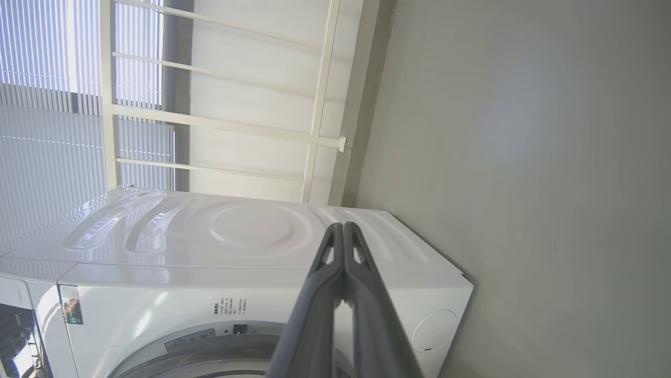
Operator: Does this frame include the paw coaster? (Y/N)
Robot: N
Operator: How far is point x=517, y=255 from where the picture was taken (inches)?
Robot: approximately 17.2 inches
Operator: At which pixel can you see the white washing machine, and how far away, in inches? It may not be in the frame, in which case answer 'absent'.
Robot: x=236, y=247, 18.1 inches
